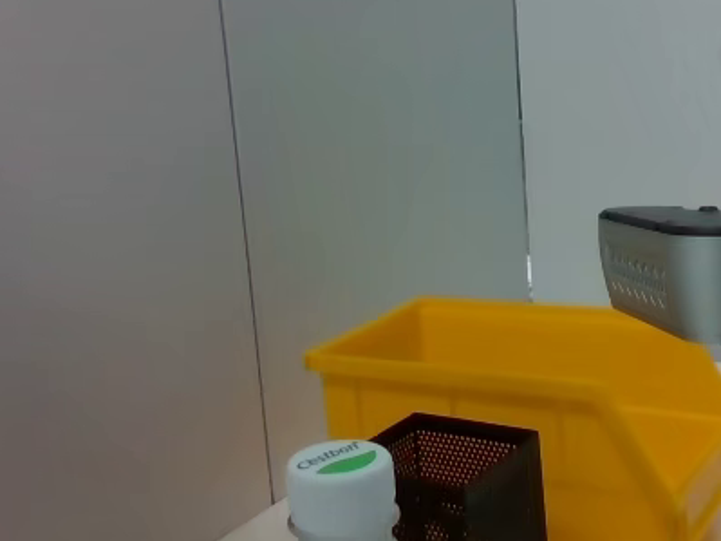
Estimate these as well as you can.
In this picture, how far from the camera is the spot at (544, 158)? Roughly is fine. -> approx. 1.01m
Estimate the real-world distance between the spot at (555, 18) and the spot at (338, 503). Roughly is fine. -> approx. 0.75m
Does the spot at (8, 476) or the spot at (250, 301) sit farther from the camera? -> the spot at (250, 301)
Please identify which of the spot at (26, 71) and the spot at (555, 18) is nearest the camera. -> the spot at (26, 71)
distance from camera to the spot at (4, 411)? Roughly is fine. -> approx. 0.55m
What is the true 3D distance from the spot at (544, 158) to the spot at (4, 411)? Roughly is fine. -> approx. 0.60m
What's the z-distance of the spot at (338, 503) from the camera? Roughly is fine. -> approx. 0.31m
